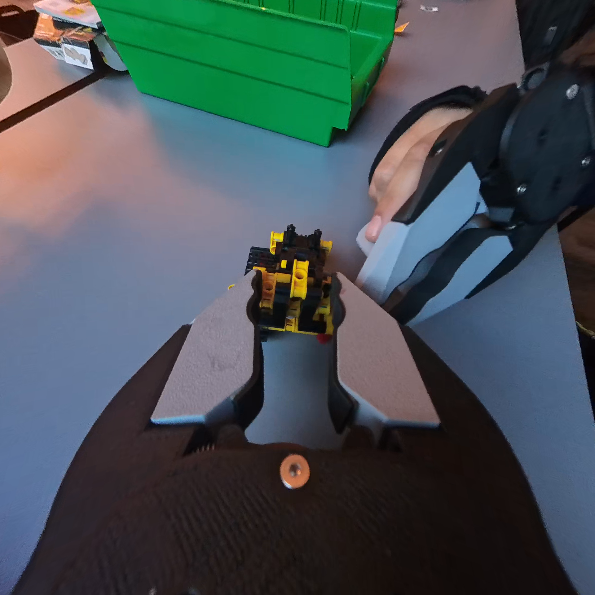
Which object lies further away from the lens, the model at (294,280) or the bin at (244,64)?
The bin.
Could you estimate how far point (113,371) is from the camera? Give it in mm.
160 mm.
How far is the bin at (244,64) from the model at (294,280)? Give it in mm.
261 mm.
